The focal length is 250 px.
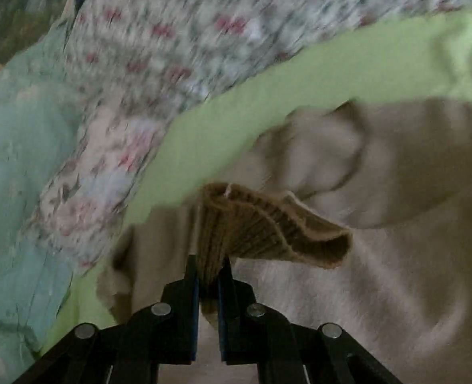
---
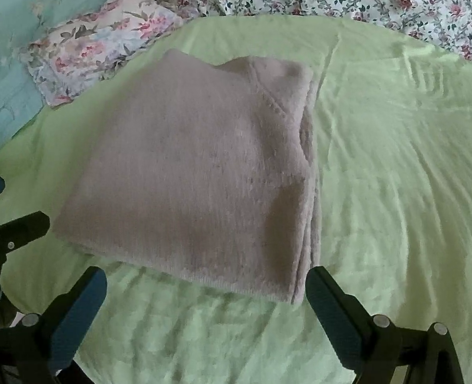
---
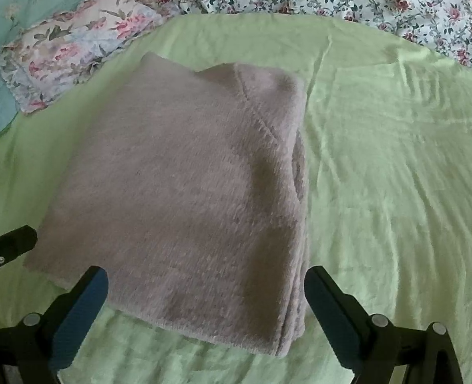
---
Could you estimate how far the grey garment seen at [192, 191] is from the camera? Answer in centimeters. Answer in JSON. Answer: {"value_cm": 17.1}
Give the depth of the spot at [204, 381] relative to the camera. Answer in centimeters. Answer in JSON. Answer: {"value_cm": 13.2}
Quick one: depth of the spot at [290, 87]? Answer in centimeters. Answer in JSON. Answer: {"value_cm": 22.3}
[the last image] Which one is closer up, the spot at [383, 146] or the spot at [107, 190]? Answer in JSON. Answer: {"value": "spot at [107, 190]"}
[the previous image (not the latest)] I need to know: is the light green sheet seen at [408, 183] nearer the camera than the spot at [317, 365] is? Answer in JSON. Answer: {"value": false}
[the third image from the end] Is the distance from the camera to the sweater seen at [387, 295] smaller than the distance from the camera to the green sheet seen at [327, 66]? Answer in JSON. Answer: {"value": true}
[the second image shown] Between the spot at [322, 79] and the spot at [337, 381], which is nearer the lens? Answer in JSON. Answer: {"value": "spot at [337, 381]"}
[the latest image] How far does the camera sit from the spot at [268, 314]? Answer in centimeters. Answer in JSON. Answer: {"value_cm": 12.8}
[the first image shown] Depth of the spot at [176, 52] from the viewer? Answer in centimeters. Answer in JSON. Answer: {"value_cm": 37.6}
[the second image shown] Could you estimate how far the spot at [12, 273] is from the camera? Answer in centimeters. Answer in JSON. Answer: {"value_cm": 20.9}
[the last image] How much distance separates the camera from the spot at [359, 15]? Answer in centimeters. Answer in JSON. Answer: {"value_cm": 37.5}
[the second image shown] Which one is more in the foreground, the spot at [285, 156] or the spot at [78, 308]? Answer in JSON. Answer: {"value": "spot at [78, 308]"}
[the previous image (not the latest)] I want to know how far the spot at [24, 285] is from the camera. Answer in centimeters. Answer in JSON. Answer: {"value_cm": 19.8}
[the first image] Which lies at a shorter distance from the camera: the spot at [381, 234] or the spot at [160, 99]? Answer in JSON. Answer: {"value": "spot at [381, 234]"}
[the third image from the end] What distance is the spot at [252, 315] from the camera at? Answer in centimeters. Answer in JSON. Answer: {"value_cm": 7.7}
